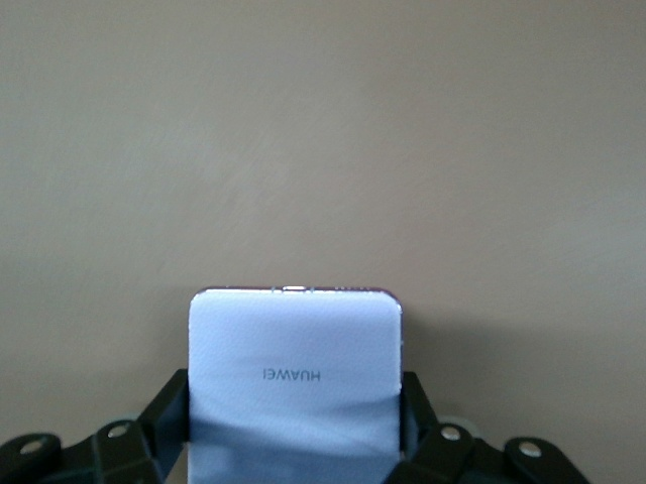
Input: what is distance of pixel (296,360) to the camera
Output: 131mm
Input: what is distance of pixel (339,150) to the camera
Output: 176mm
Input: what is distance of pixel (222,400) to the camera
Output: 131mm
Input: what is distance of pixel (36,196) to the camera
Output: 172mm
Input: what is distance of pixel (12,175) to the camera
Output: 172mm
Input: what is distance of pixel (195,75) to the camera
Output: 176mm
